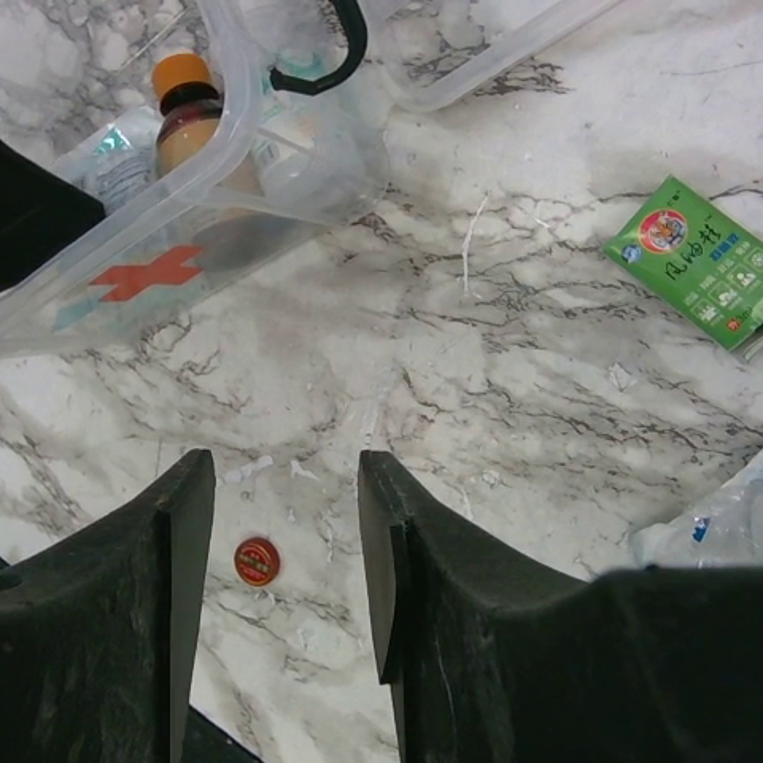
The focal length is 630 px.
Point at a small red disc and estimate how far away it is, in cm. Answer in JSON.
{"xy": [256, 557], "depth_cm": 33.7}
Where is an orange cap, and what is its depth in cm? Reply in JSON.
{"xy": [178, 70], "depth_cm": 29.5}
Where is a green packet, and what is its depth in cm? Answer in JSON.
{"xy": [733, 286], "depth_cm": 20.8}
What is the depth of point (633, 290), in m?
0.24
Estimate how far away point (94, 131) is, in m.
0.37
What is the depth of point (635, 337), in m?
0.24
